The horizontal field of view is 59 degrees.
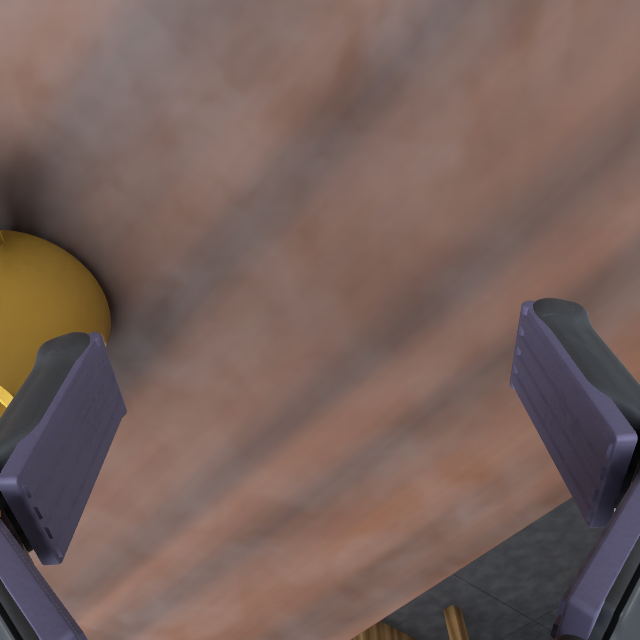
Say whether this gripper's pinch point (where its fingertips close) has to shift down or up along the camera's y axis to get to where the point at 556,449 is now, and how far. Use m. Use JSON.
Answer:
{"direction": "down", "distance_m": 0.018}

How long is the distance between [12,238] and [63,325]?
40mm

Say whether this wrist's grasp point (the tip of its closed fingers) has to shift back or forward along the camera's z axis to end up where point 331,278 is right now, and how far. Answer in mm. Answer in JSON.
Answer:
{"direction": "forward", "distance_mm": 79}

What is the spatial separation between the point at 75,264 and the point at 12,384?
0.07 m

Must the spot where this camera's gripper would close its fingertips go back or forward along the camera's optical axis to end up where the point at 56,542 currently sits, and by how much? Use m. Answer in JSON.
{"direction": "back", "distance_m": 0.032}

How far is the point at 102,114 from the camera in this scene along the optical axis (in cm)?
18.1

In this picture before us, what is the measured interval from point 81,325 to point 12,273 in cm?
2.6

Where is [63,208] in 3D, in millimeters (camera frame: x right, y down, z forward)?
(-90, -39, 197)

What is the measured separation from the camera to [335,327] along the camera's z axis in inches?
8.93

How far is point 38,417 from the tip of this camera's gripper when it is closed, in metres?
0.06

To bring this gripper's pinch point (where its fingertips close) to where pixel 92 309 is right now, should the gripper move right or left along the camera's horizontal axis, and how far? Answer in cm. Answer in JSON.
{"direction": "left", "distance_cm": 7.9}

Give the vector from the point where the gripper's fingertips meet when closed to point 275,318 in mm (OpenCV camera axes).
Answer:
(-16, -9, 88)

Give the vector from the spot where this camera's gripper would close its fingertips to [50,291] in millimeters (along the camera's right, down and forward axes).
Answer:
(-86, -18, 45)

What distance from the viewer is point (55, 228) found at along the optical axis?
20.1 cm

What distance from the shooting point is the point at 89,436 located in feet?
0.39

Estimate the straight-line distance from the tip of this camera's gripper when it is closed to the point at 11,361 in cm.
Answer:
8.3

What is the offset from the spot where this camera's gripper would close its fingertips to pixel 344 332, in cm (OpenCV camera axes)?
(1.1, -0.4, 9.2)

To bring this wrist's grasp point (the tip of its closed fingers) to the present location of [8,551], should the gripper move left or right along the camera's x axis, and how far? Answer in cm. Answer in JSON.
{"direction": "left", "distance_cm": 4.4}

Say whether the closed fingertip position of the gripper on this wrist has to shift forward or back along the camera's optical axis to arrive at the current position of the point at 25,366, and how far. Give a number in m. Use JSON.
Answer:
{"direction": "forward", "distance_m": 0.019}

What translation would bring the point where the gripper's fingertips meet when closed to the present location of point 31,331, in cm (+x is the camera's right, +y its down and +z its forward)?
(-8.3, -0.5, 2.8)
